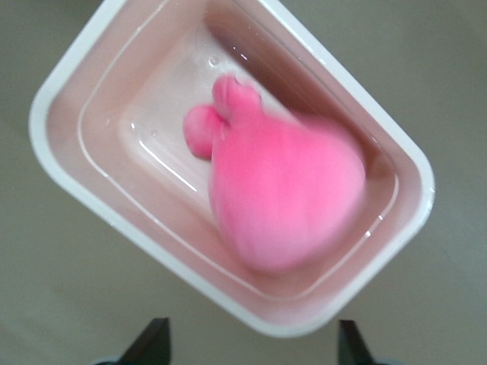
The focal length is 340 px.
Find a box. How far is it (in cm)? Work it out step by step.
Position in the image: (62, 87)
Opposite edges: (84, 27), (387, 263)
Size in pixels = √((387 − 84)² + (263 − 27)²) = 384 px
Real size ≈ 33.9 cm
Distance = focal length × real size ÷ size in pixels = 340 × 33.9 ÷ 384 = 30.0 cm
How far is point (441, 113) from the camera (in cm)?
45.0
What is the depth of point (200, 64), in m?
0.405
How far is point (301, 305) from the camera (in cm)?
35.5
